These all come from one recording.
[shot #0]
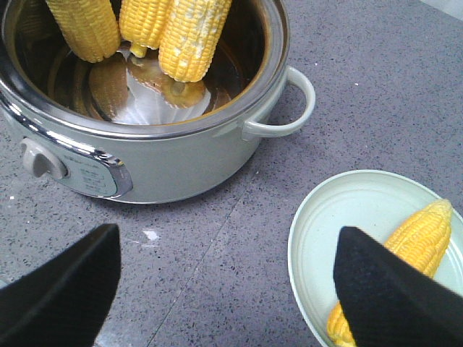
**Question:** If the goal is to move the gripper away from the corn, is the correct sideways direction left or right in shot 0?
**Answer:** Left

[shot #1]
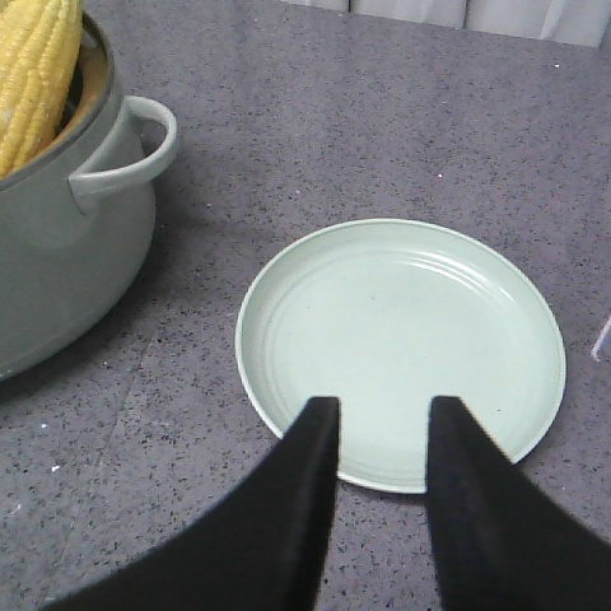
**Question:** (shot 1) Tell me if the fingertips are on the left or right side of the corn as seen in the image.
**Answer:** Right

